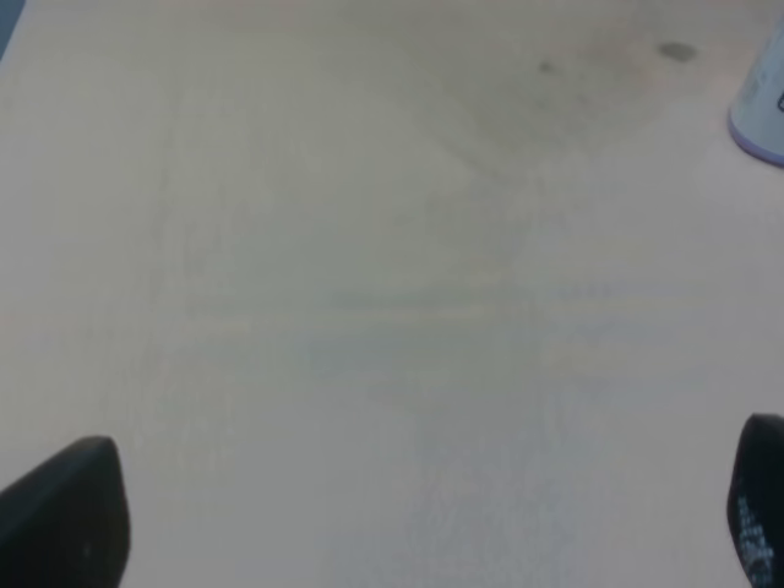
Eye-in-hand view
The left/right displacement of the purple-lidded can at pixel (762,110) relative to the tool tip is 20.9 cm right.
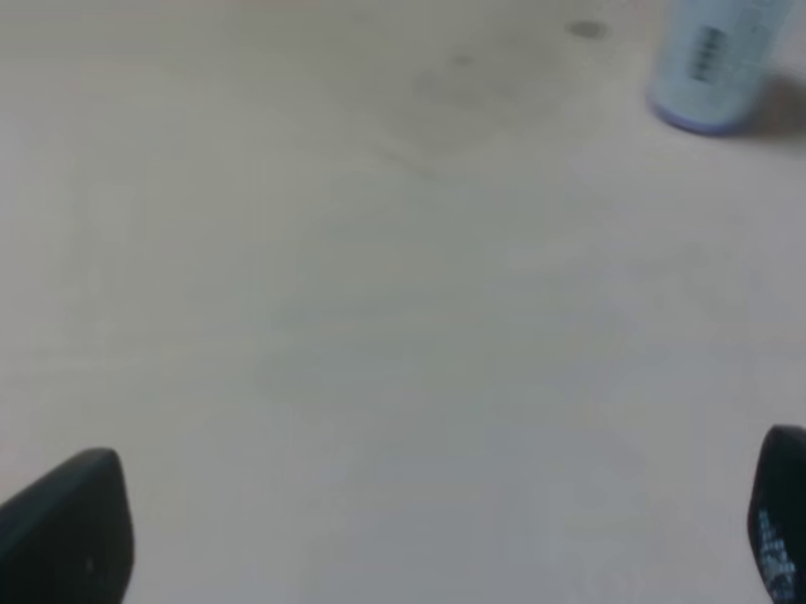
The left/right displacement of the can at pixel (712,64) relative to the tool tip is 16.9 cm right.
